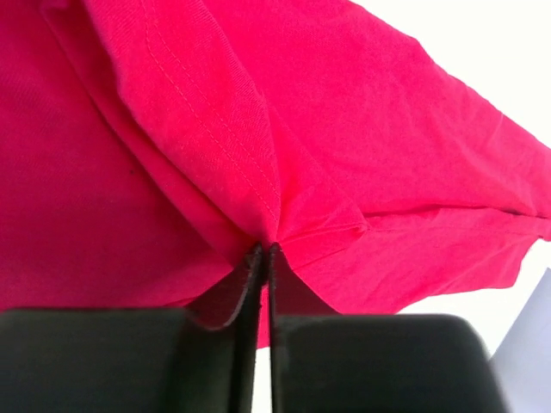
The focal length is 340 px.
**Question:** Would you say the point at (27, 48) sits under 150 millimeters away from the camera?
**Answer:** Yes.

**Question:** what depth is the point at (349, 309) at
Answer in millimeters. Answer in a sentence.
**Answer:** In camera coordinates, the point at (349, 309) has a depth of 243 millimeters.

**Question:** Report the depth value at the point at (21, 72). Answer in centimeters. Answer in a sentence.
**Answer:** The camera is separated from the point at (21, 72) by 9.5 centimeters.

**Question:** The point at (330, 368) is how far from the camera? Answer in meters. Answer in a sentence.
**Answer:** Along the camera's viewing axis, the point at (330, 368) is 0.031 meters out.

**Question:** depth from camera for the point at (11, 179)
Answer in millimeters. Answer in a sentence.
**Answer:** In this image, the depth of the point at (11, 179) is roughly 101 millimeters.

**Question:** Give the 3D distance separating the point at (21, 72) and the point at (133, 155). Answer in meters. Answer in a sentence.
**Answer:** distance from the point at (21, 72) to the point at (133, 155) is roughly 0.038 meters

